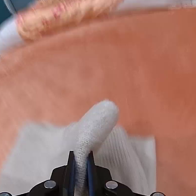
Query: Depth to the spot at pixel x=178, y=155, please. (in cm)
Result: About 22.1 cm from the camera.
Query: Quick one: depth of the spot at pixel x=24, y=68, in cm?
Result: 67.0 cm from the camera.
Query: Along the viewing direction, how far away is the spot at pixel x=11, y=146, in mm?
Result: 340 mm.
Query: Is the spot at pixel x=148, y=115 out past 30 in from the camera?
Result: No
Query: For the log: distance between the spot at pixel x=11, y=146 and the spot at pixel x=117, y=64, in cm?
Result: About 38.4 cm.
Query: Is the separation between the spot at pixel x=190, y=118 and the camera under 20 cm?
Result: No
